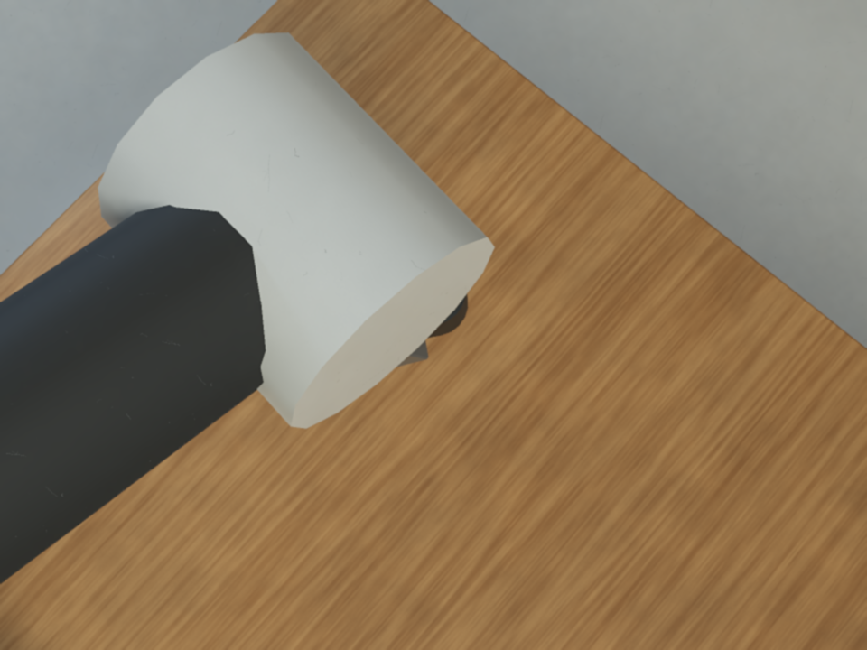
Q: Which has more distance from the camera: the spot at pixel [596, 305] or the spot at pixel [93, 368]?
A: Farther: the spot at pixel [596, 305]
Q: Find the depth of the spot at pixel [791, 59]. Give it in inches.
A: Close to 69.5 inches.
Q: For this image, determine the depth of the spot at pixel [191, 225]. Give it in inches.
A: Around 19.1 inches.
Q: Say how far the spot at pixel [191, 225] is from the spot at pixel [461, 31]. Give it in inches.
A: Just about 25.8 inches.
